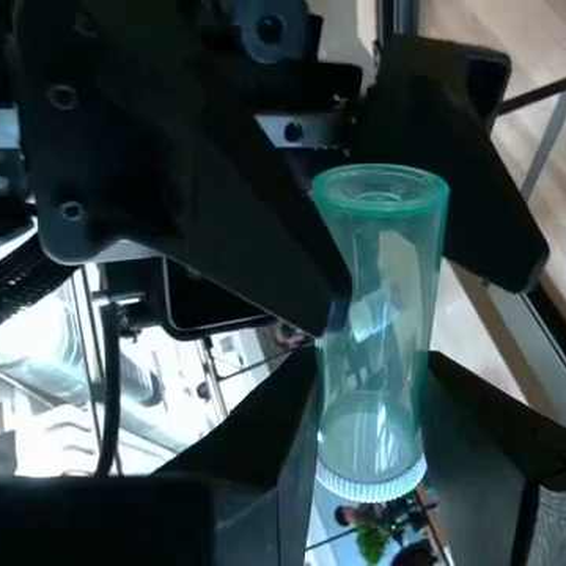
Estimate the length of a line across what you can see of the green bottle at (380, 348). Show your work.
Actual span ≈ 6.6 cm
Edge pixels: (380, 164), (380, 500)
Span in the image = 500 − 164 = 336 px
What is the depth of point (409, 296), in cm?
8.9
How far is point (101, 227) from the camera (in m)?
0.135
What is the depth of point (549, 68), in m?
0.373
